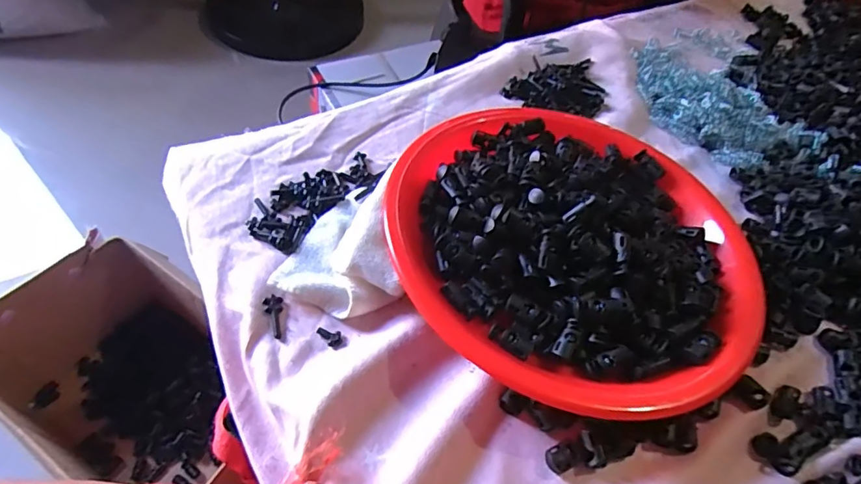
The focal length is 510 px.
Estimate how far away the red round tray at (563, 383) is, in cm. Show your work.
Edges: (393, 267), (759, 267)
Real size ≈ 25.7 cm
Size in the image = 759 − 393 = 366 px
Distance from the camera = focal length × real size ÷ size in the image = 510 × 25.7 ÷ 366 = 35.8 cm
